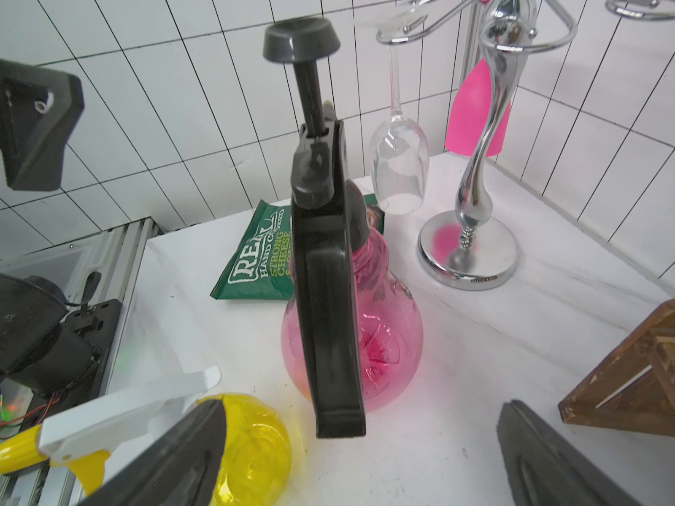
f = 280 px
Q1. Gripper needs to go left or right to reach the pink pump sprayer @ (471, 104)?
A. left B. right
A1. B.

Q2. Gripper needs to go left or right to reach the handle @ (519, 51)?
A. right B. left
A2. A.

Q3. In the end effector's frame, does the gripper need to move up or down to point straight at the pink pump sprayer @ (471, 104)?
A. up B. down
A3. A.

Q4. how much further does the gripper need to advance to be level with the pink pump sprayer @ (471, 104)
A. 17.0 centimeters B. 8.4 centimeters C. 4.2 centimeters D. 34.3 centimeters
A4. D.

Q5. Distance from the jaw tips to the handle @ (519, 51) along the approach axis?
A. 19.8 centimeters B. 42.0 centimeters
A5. A.

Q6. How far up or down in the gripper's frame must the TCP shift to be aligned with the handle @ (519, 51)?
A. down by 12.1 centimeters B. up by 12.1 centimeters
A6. B.

